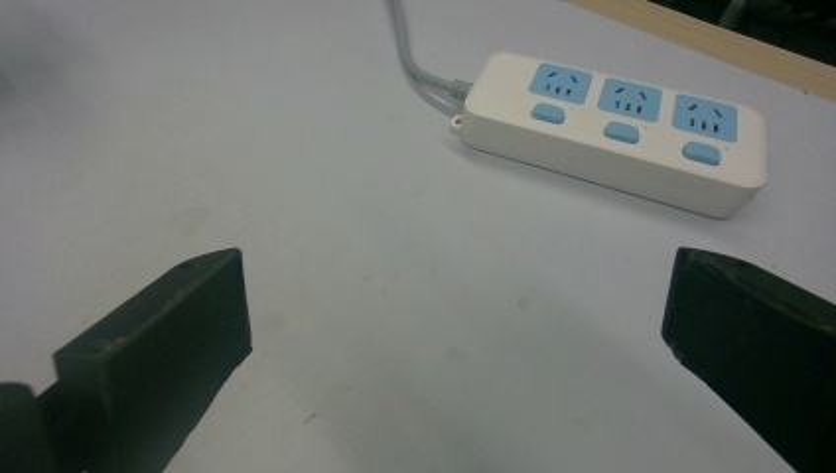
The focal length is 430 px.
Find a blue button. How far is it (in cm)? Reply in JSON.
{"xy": [698, 152], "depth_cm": 22.7}
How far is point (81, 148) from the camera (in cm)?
28.5
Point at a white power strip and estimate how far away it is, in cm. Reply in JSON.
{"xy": [663, 142], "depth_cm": 23.6}
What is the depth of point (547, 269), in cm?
22.4
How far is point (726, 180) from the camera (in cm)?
22.1
